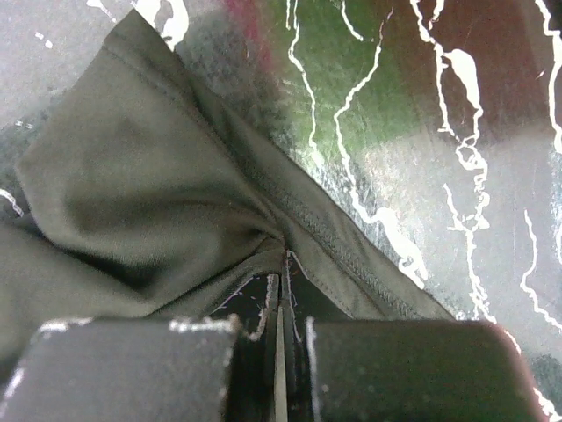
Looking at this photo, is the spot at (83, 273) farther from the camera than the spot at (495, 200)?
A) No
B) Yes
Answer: A) No
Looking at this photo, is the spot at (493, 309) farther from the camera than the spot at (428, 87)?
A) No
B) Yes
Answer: B) Yes
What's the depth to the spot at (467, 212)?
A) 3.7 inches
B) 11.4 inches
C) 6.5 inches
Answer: C) 6.5 inches
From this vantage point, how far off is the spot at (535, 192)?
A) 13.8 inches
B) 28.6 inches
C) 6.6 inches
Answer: C) 6.6 inches
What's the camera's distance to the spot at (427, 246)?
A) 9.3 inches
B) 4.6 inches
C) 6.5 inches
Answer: C) 6.5 inches
